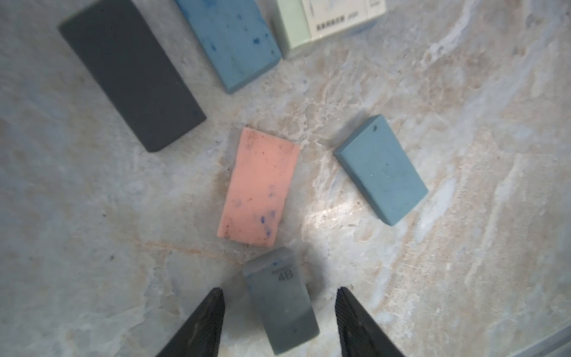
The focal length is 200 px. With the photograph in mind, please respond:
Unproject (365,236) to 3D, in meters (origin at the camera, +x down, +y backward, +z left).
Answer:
(0.028, -0.107, -0.045)

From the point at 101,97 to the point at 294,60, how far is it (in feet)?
0.257

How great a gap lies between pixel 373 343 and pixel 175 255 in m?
0.084

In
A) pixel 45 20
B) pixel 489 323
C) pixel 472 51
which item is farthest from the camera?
pixel 489 323

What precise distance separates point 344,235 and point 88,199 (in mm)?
116

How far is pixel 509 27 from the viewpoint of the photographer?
0.336 ft

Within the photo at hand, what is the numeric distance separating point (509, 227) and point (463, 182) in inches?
1.86

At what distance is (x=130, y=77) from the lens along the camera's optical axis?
0.230 ft

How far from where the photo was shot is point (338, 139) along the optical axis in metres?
0.096

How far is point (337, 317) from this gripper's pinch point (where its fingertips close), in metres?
0.027

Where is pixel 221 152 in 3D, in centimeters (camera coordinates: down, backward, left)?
(-1.2, -8.8, 2.6)

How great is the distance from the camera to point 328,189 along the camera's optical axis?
0.099 metres

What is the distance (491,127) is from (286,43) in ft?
0.393

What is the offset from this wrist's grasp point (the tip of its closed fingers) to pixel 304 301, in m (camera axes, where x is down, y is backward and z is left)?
(0.003, 0.000, -0.011)

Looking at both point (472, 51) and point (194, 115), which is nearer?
point (194, 115)

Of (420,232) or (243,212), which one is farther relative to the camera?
(420,232)

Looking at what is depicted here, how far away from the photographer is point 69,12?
0.237 ft

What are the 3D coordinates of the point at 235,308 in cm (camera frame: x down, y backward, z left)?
(6.0, -10.0, 2.3)

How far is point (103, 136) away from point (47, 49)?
0.032 m

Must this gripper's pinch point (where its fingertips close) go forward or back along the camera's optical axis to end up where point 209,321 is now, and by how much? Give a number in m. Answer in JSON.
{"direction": "back", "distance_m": 0.020}

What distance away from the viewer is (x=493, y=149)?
0.112 metres

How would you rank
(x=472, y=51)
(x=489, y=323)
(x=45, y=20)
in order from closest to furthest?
(x=45, y=20), (x=472, y=51), (x=489, y=323)

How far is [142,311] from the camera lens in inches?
3.64

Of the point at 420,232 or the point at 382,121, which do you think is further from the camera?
the point at 420,232

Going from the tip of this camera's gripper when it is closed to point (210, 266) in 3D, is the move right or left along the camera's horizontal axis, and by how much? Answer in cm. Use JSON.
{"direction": "left", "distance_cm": 3.4}

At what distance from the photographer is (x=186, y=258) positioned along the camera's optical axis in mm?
92

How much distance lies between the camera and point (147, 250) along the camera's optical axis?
0.089 meters
